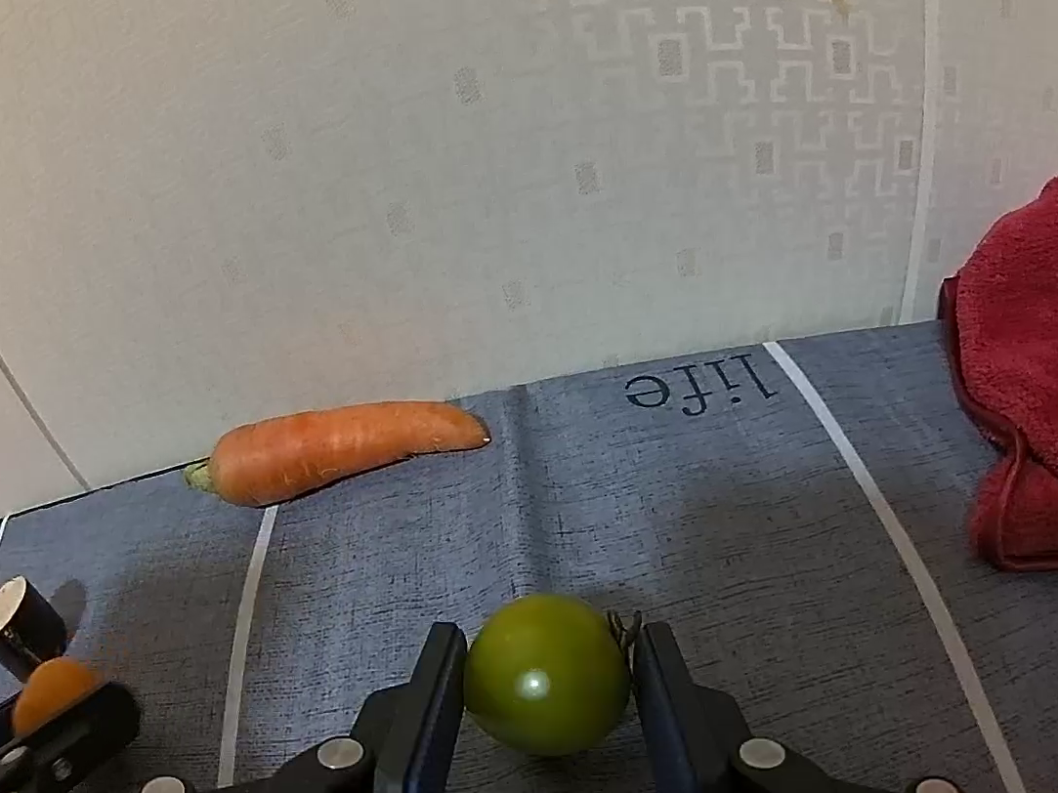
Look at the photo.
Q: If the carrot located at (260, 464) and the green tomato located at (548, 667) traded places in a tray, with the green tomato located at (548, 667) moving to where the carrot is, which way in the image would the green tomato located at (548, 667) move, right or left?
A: left
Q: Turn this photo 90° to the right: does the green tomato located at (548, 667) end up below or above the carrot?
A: below
